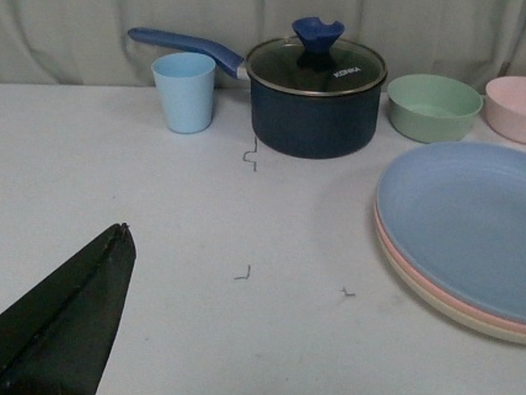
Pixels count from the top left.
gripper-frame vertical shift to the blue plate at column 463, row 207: down by 0.24m
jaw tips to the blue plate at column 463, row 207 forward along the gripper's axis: 0.30m
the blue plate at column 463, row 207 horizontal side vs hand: right
